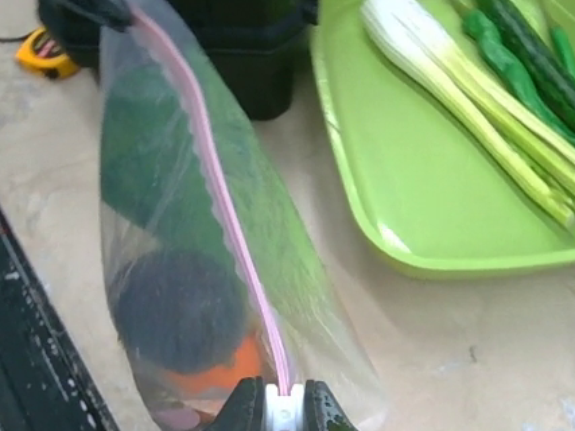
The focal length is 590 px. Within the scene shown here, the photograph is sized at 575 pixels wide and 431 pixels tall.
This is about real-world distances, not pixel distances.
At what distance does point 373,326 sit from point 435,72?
243 millimetres

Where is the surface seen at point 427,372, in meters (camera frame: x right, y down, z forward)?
(0.108, 0.121, 0.444)

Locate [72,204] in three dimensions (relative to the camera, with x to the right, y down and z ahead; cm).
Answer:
(-19.3, -1.0, 52.6)

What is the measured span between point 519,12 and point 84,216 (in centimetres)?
45.7

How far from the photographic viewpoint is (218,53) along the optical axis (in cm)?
46.0

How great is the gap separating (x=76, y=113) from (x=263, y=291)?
46.7 cm

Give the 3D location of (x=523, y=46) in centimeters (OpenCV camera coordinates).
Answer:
(22.4, -16.0, 56.0)

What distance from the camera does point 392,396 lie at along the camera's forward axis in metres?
0.435

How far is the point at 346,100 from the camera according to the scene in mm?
563

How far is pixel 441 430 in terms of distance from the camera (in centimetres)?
42.3

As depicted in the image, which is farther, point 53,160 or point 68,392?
point 53,160

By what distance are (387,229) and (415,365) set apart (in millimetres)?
117

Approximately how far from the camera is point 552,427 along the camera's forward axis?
1.380 ft

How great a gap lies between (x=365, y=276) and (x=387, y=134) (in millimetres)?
142

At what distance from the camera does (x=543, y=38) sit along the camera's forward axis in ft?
1.928

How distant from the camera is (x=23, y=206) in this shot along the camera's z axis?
1.728 feet

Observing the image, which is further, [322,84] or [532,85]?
[532,85]

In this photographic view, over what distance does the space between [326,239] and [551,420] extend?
0.735 feet

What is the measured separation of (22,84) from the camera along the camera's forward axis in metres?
0.595

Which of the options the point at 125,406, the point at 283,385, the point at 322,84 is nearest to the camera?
the point at 283,385

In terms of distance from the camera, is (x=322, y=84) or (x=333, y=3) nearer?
(x=322, y=84)

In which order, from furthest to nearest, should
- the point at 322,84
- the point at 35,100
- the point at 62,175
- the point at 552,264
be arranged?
the point at 35,100 > the point at 62,175 > the point at 322,84 > the point at 552,264

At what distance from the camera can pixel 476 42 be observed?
587 millimetres
